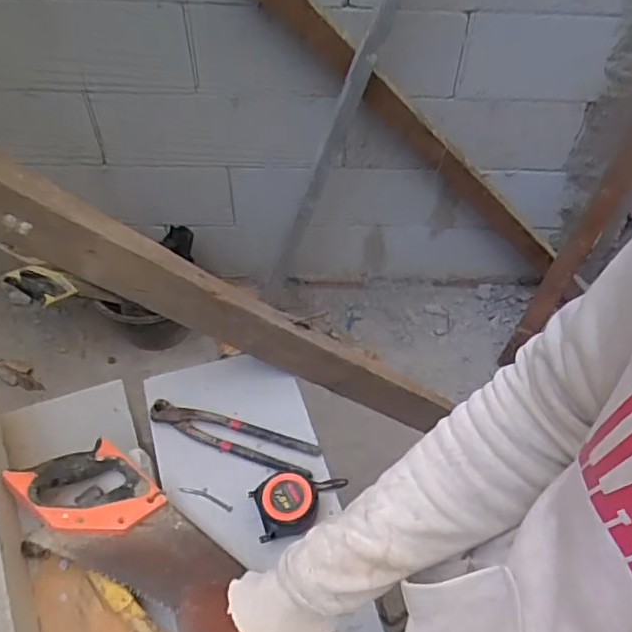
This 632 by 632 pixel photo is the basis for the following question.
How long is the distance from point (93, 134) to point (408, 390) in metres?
1.084

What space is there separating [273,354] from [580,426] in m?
0.471

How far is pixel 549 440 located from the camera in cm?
41.6

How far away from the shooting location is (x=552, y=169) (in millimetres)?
1686

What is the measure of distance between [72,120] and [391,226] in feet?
3.015

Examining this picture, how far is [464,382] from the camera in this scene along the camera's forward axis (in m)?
1.862

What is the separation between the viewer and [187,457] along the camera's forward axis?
0.767 metres

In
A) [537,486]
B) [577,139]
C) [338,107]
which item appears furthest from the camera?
[577,139]

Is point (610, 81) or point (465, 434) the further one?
point (610, 81)

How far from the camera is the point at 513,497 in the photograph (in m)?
0.427

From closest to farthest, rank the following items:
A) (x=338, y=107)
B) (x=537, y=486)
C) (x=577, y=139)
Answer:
(x=537, y=486) < (x=338, y=107) < (x=577, y=139)

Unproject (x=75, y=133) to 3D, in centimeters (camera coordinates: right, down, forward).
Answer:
(-57.4, -43.4, 154.7)

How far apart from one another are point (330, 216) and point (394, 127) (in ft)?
1.164

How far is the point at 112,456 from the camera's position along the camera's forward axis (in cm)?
72.2

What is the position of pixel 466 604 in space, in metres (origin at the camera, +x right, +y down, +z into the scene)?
(0.107, 0.204, 0.413)

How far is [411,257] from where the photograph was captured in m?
2.004

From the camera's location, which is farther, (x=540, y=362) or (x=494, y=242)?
(x=494, y=242)

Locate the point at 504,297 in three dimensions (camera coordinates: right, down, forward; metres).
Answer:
(0.641, -0.059, 2.038)

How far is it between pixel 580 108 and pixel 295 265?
36.35 inches

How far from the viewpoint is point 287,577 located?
445 millimetres

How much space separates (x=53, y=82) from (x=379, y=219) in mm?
924

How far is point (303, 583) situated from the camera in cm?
44.0

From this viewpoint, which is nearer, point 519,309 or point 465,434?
point 465,434
